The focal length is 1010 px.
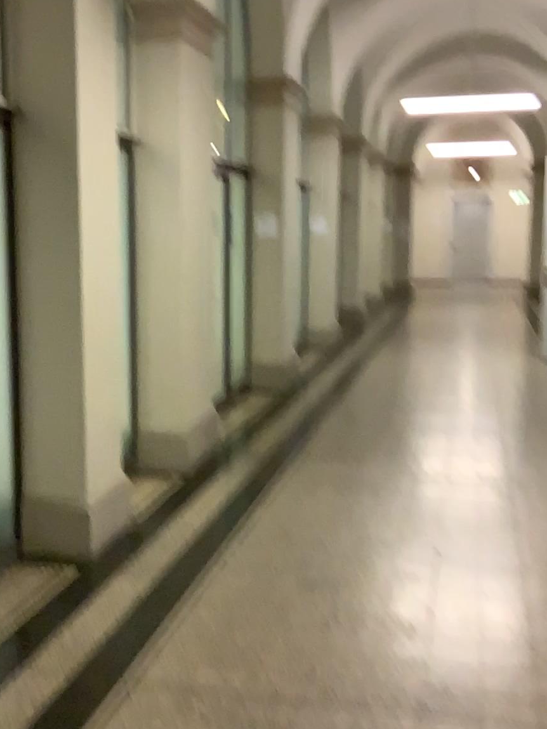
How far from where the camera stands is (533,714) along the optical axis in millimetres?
3580

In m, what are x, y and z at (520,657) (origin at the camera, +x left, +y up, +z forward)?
(-0.97, -1.15, 4.06)

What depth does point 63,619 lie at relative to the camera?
434cm

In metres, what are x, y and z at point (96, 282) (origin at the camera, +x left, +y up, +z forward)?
(0.87, 0.41, 4.93)

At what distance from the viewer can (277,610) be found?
4.47 m

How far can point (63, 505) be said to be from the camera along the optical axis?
16.3 feet

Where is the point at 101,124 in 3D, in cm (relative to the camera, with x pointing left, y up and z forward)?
(84, 117, 488)

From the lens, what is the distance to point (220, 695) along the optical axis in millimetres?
3648

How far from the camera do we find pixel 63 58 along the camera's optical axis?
15.3 ft

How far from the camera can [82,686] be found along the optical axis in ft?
12.2

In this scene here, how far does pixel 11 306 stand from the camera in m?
4.77

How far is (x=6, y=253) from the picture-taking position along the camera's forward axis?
4735 mm
